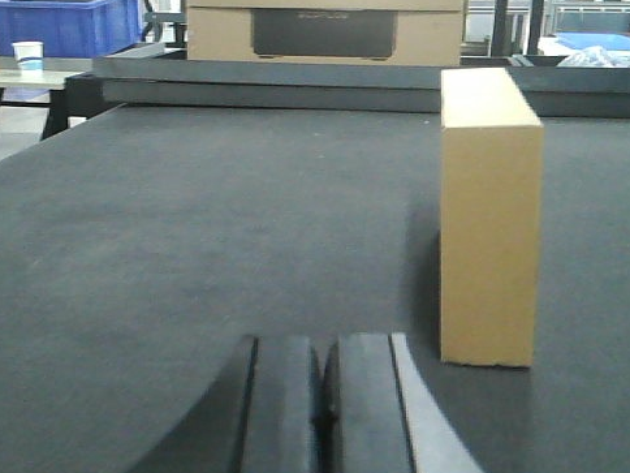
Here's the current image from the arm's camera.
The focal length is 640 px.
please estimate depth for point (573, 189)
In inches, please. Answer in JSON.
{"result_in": 28.3}
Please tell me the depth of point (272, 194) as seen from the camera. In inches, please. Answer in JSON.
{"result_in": 27.4}
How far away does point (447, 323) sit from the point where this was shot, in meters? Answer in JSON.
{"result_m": 0.400}
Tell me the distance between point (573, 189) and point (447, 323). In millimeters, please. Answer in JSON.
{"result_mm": 394}
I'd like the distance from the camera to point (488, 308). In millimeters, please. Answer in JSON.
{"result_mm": 392}
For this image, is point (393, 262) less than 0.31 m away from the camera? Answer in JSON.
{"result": false}
